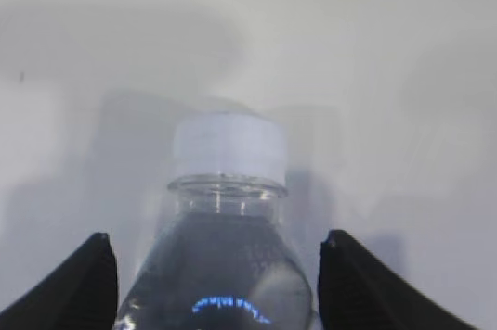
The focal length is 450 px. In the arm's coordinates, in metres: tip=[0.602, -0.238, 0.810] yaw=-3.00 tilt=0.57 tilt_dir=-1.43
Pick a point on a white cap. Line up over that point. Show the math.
White cap: at (215, 143)
Going straight down, the gripper lands at: (214, 241)
Error right in the picture ≈ 0.000 m
Error up in the picture ≈ 0.026 m
Picture right, in the arm's axes = (cos(yaw), sin(yaw)) = (cos(-3.00), sin(-3.00)) = (-0.990, -0.141)
Picture up, in the arm's axes = (-sin(yaw), cos(yaw)) = (0.141, -0.990)
Move = error right · picture right + error up · picture up = 0.000 · (-0.990, -0.141) + 0.026 · (0.141, -0.990) = (0.004, -0.026) m
Target = tip + move = (0.602, -0.238) + (0.004, -0.026) = (0.606, -0.264) m
Length of the move = √(0.004² + (-0.026)²) = 0.026 m
Lined up to begin with (within 0.02 m)? 0.026 ≥ 0.02, so no
